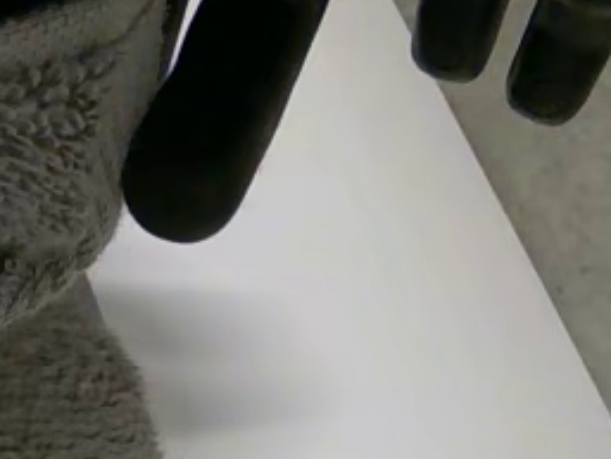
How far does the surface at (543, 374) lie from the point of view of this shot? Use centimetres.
approximately 51 centimetres

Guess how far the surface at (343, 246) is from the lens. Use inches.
approximately 17 inches

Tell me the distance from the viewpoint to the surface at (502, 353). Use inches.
approximately 19 inches

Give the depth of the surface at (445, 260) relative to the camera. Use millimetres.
approximately 491 millimetres

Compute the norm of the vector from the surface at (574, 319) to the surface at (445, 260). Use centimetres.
approximately 13 centimetres

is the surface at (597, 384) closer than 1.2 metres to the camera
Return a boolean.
true

